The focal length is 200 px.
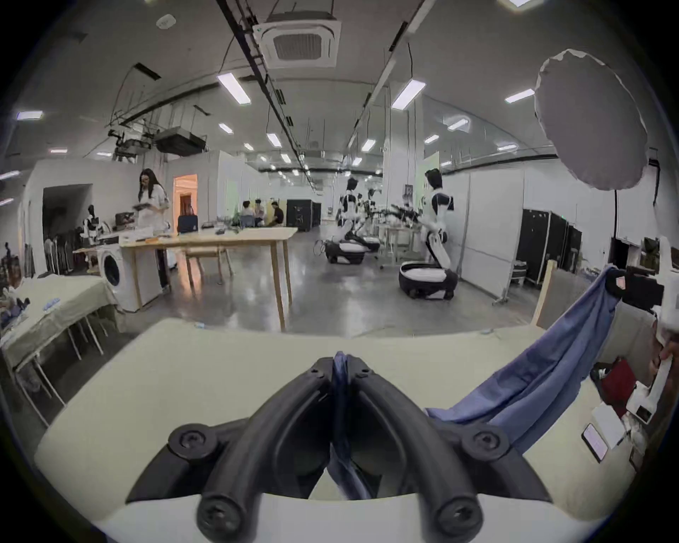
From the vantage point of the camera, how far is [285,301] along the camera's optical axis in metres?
2.082

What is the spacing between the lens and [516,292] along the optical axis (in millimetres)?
2490

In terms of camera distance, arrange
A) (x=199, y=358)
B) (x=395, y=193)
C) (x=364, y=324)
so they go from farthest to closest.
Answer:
(x=395, y=193), (x=364, y=324), (x=199, y=358)

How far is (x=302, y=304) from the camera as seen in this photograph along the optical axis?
2029 millimetres

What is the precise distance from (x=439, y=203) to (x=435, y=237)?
16.51 inches

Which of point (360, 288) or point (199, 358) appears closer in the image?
point (199, 358)

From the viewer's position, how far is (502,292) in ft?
6.895

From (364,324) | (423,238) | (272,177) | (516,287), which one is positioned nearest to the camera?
(364,324)

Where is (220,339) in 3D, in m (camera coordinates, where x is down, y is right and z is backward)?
(0.259, -0.456, -0.654)

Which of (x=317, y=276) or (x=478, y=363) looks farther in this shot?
(x=317, y=276)

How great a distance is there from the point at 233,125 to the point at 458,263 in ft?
28.096

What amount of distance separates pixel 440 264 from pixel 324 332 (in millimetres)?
1599

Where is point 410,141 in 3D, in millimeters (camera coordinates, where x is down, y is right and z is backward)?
(-3757, 2023, -4753)

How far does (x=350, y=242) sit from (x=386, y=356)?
309.7cm

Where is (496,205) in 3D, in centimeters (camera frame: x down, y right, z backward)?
(-91.3, 213.4, -210.2)

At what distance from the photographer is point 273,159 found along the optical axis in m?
6.886

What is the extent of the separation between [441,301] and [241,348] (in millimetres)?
2226

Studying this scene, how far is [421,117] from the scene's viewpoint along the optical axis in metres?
4.475

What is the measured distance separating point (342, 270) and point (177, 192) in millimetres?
6598

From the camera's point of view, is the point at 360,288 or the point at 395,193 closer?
the point at 360,288

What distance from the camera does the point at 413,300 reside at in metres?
2.231

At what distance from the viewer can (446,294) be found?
217.0cm

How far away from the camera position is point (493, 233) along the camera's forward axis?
2.224 metres
